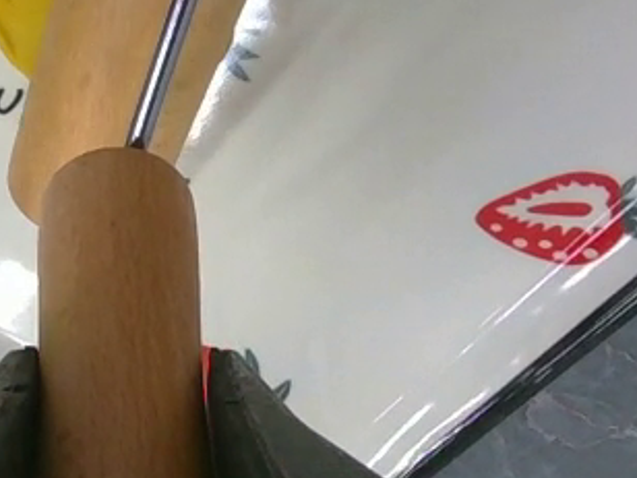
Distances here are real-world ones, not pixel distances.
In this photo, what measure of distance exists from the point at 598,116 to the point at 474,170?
1.32 inches

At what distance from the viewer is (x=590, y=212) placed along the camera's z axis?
0.27m

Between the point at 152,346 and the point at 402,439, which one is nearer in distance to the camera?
the point at 152,346

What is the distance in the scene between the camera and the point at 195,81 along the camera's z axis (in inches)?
7.61

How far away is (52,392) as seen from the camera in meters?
0.12

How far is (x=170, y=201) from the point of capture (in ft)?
0.51

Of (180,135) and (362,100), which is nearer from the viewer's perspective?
(180,135)

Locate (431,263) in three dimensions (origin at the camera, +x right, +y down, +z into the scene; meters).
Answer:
(0.032, 0.008, 0.281)

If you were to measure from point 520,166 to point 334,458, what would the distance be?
179 millimetres

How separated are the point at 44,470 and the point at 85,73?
0.10 meters

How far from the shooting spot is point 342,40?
0.783ft

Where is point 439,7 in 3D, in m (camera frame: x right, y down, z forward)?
(0.029, -0.058, 0.235)

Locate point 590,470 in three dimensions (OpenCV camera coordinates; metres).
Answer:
(0.094, 0.082, 0.338)

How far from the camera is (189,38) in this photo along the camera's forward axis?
18.2 centimetres

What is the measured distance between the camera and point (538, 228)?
0.902 ft

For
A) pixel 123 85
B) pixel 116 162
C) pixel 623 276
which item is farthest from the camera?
pixel 623 276

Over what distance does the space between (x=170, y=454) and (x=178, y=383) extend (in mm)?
13

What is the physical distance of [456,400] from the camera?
0.31 m

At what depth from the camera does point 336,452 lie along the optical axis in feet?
0.33

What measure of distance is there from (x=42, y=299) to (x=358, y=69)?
5.04 inches

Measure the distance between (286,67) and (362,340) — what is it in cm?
9.9

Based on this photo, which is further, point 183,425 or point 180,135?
point 180,135

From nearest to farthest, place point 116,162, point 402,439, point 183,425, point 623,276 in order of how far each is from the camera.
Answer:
point 183,425 → point 116,162 → point 623,276 → point 402,439
